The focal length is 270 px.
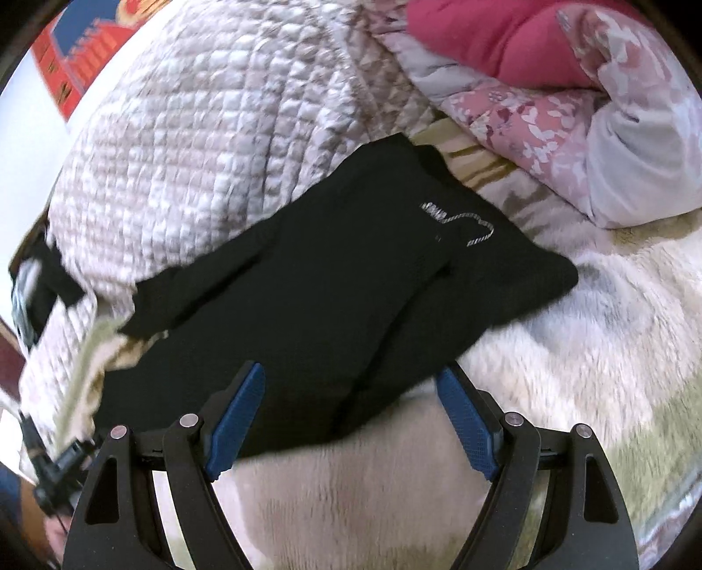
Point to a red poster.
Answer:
(74,57)

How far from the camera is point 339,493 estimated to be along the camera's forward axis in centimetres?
10.8

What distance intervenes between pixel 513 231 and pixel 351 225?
0.130 meters

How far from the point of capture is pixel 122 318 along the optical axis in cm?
50.1

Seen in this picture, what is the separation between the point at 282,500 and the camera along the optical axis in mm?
114

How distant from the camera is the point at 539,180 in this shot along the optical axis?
6.83 inches

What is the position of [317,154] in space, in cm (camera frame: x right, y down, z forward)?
(-5.0, -22.0, 38.3)

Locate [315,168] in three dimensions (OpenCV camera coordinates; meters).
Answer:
(-0.053, -0.200, 0.394)

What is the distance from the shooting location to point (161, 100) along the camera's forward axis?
29.3cm

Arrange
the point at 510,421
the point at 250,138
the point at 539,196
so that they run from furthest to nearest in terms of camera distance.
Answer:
the point at 250,138 → the point at 539,196 → the point at 510,421

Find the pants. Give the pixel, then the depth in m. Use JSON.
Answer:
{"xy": [333, 280], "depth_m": 0.190}

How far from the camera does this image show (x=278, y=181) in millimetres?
406

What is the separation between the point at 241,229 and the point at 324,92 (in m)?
0.273

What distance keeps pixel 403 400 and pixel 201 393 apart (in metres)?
0.172

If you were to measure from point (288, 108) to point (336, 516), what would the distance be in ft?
1.550

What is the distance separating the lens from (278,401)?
0.148 m

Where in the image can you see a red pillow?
[526, 39]

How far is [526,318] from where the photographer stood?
0.370 feet

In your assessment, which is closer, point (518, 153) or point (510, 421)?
point (510, 421)

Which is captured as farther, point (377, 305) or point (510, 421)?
point (377, 305)
